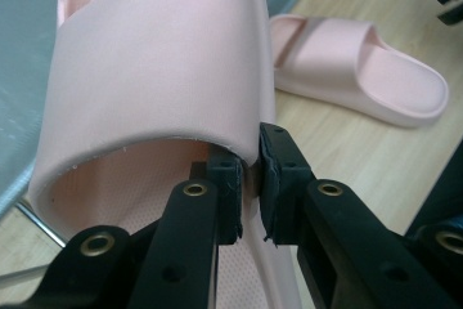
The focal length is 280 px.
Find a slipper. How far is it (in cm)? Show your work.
Location: (337, 67)
Edges: (344, 106), (370, 23)
Size in the image = √((370 − 344)² + (106 − 23)²) = 87 px
Actual size ≈ 9.7 cm
Distance from the camera = focal length × actual size / size in the image = 280 × 9.7 / 87 = 31.2 cm
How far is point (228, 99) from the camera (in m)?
0.105
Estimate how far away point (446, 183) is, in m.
0.388
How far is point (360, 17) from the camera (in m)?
0.401
